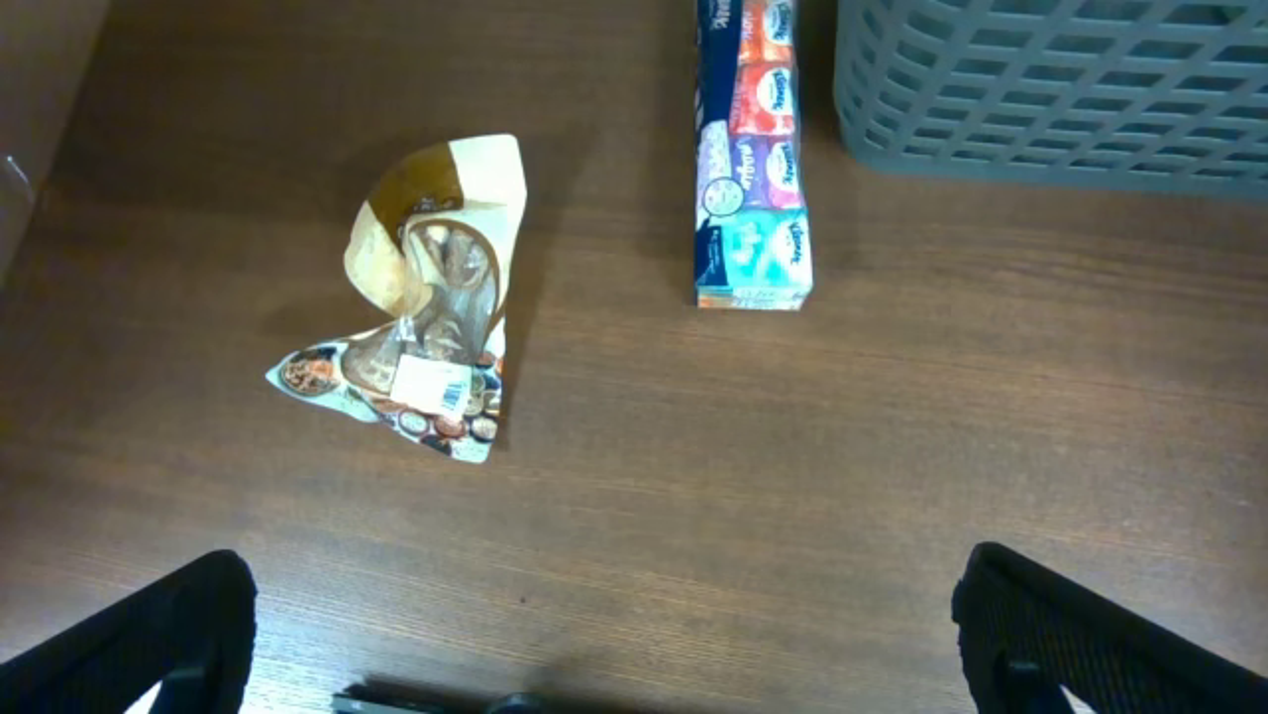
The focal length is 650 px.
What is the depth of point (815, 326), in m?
0.445
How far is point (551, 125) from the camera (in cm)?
50.0
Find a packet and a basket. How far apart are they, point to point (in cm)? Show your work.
Packet: pixel (407, 375), depth ≈ 41.6 cm
Basket: pixel (1080, 92), depth ≈ 33.7 cm
Difference across the image ≈ 41.2 cm
Depth difference = 41.6 - 33.7 = 7.9 cm
Straight-line distance = √(difference across the image² + depth difference²) = √(41.2² + 7.9²) = 42.0 cm
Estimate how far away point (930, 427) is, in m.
0.423
